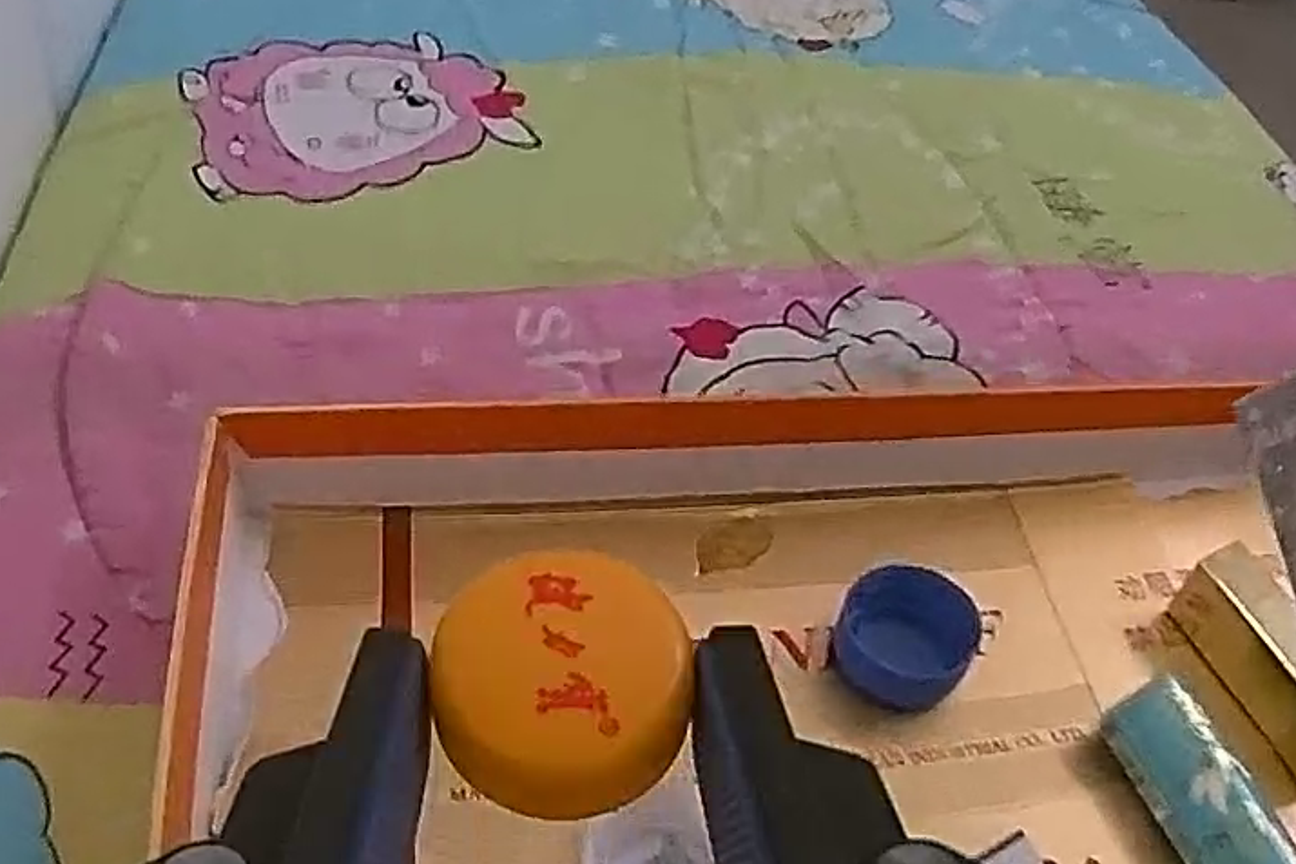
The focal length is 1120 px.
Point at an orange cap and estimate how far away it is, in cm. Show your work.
Position in the image: (562, 685)
Opposite edges: (561, 553), (561, 821)
Span in the image = 821 − 553 = 268 px
Real span ≈ 3.0 cm
Depth = focal length × real span / span in the image = 1120 × 3.0 / 268 = 12.5 cm
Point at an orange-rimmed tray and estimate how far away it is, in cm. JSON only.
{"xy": [722, 415], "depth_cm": 23.6}
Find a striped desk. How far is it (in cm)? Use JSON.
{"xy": [686, 138], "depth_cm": 36.6}
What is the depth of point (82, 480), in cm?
24.9
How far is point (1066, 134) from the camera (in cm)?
39.2
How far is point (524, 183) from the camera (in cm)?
34.3
